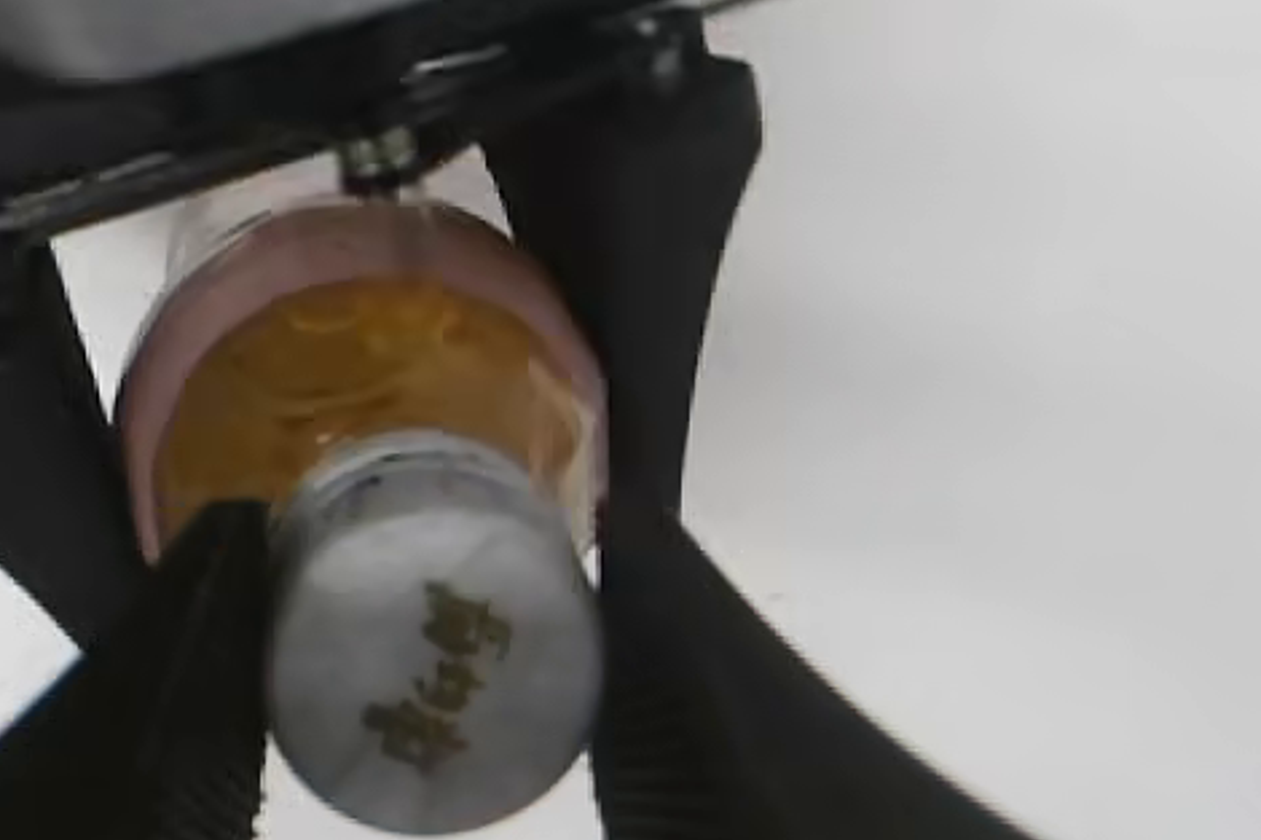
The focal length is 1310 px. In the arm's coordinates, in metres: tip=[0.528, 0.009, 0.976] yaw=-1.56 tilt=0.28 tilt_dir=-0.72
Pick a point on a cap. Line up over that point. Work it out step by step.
Cap: pixel (435, 666)
Where the gripper would land: (437, 605)
Error right in the picture: about -0.004 m
Error up in the picture: about 0.003 m
Picture right, in the arm's axes = (cos(yaw), sin(yaw)) = (cos(-1.56), sin(-1.56)) = (0.011, -1.000)
Picture up, in the arm's axes = (-sin(yaw), cos(yaw)) = (1.000, 0.011)
Move = error right * picture right + error up * picture up = -0.004 * (0.011, -1.000) + 0.003 * (1.000, 0.011) = (0.003, 0.004) m
Target = tip + move = (0.528, 0.009) + (0.003, 0.004) = (0.531, 0.013) m
Length of the move = sqrt(0.003^2 + 0.004^2) = 0.005 m
Lined up before moving (within 0.02 m)? 0.005 < 0.02, so yes
